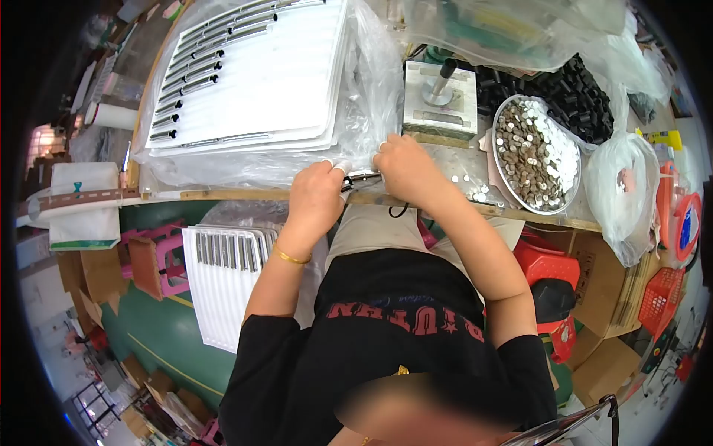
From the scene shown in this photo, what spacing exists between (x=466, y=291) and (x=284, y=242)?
0.318 m

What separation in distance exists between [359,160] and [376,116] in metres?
0.078

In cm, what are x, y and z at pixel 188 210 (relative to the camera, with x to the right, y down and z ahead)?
(-127.0, -16.4, 125.9)

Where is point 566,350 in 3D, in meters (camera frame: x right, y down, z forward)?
(1.283, 0.752, 0.904)

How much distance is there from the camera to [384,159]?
0.956 feet

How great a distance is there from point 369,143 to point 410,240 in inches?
8.82

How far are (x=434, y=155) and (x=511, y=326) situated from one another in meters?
0.297

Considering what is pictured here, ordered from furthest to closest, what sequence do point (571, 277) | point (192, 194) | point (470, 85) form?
point (571, 277)
point (192, 194)
point (470, 85)

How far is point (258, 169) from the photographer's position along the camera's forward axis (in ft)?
1.120

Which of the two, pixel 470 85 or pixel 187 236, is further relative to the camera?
pixel 187 236

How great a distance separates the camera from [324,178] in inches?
11.10

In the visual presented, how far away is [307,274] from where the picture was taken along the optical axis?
29.10 inches

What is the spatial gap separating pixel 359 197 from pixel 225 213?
525 millimetres

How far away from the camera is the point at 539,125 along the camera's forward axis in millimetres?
299

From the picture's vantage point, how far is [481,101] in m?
0.333

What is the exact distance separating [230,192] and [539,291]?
80.6cm

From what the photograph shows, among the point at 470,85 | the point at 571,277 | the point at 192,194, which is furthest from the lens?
the point at 571,277

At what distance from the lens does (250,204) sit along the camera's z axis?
668 mm

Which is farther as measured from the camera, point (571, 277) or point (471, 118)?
point (571, 277)

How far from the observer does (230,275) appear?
55.6 centimetres

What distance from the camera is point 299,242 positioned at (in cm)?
29.3

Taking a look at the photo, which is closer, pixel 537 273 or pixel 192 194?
pixel 192 194

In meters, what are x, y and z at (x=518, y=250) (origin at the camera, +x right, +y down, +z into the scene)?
(0.456, 0.051, 0.582)
